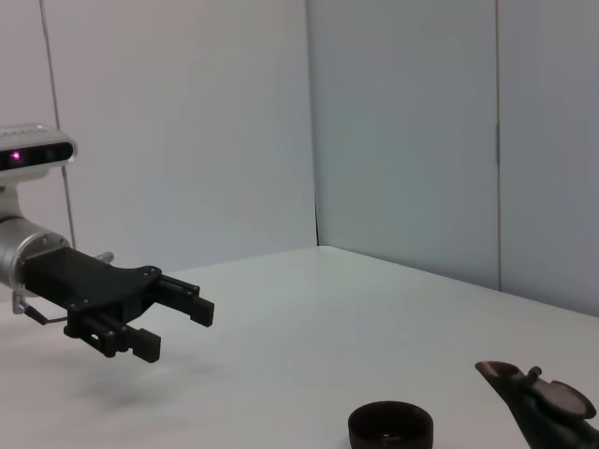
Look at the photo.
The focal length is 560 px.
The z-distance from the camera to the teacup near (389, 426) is 0.37m.
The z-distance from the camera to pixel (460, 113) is 0.71m.
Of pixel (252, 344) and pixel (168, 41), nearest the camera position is pixel (252, 344).
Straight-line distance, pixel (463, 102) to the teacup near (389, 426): 0.46m.
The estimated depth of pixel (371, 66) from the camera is 0.84m.
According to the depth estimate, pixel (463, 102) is 0.70m from the camera.
